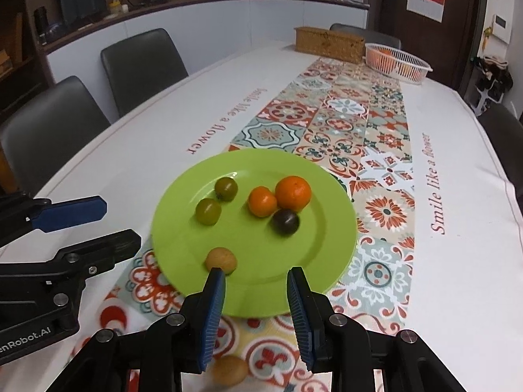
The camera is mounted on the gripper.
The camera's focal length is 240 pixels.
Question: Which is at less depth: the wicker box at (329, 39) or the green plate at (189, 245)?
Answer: The green plate is nearer.

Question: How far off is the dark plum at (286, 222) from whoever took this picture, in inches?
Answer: That's 9.6 inches.

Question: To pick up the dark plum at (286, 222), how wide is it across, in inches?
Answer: Probably around 1.1 inches.

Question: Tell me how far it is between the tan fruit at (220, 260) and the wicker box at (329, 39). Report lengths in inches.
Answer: It comes to 34.0 inches.

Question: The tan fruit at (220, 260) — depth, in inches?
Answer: Somewhere near 8.4 inches.

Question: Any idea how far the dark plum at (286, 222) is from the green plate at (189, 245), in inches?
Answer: Close to 4.0 inches.

